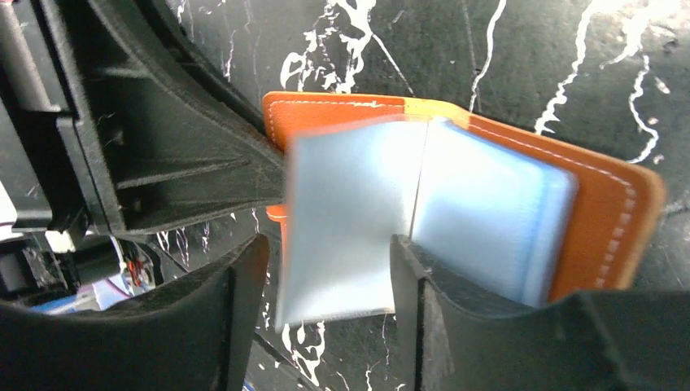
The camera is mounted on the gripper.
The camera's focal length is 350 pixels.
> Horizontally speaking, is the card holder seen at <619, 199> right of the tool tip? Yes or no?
yes
